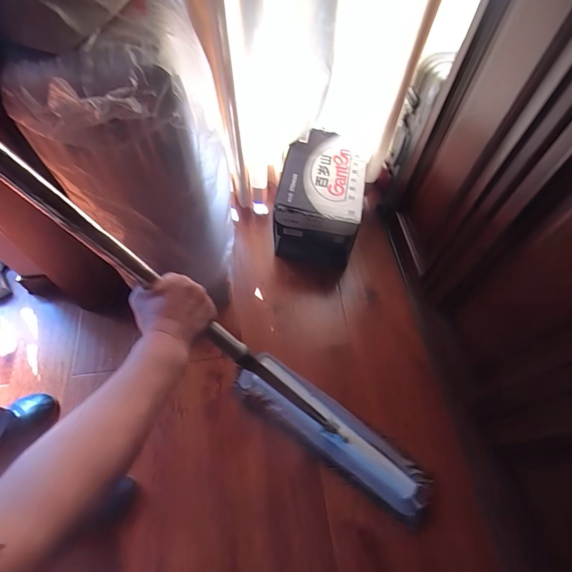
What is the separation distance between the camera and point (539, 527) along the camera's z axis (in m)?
0.726

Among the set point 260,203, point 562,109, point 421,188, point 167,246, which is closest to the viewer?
point 562,109

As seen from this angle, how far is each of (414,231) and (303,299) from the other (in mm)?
423

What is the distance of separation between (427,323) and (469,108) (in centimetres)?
59.8

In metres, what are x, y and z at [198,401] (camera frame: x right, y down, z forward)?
(-0.249, 0.329, 1.009)

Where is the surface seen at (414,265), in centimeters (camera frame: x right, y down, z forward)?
(40.9, -6.5, 113.0)

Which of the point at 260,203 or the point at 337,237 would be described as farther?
the point at 260,203

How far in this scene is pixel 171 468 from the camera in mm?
939

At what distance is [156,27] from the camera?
58.3cm

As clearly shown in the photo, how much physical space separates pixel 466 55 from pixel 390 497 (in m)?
1.081

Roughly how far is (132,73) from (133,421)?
1.537 feet

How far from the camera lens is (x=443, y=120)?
1001mm

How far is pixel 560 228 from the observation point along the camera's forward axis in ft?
2.016

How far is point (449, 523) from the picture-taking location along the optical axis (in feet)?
2.666

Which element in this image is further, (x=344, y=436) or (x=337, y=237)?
(x=337, y=237)

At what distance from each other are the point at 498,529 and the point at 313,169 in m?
1.029

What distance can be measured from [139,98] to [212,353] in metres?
0.715

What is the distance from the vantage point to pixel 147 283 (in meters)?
0.437

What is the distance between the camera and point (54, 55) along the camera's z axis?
50.9 cm

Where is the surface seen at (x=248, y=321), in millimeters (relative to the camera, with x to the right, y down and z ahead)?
(-121, 116, 1143)

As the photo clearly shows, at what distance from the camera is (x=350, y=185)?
3.643 ft

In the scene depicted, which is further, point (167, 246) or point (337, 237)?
point (337, 237)

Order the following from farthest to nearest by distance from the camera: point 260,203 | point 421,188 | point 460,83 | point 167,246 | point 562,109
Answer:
point 260,203, point 421,188, point 460,83, point 167,246, point 562,109
